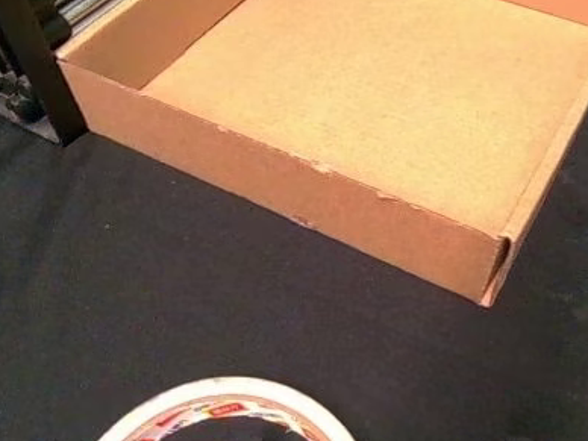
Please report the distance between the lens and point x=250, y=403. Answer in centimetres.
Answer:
19.2 cm
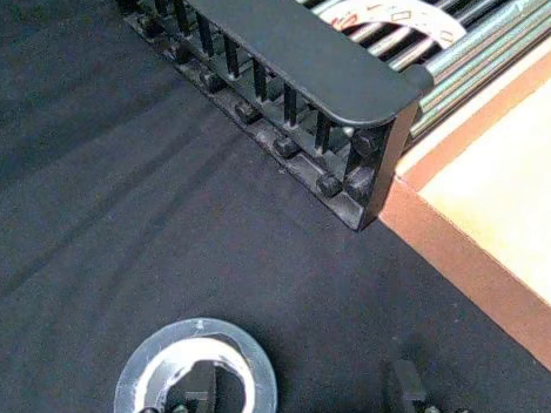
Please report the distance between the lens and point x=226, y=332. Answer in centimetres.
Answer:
17.9 cm
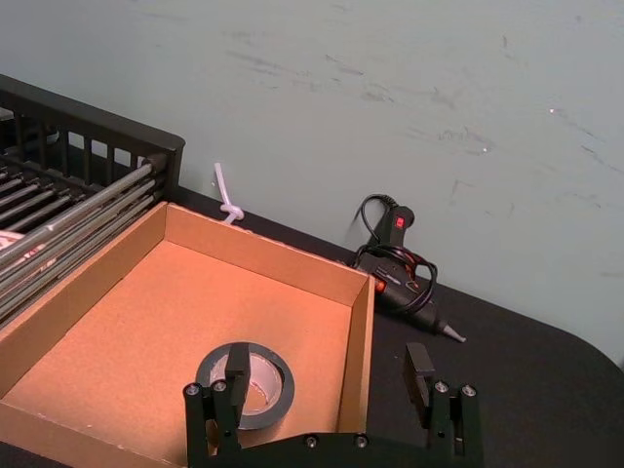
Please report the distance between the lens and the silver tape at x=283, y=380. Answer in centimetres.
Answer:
23.8 cm
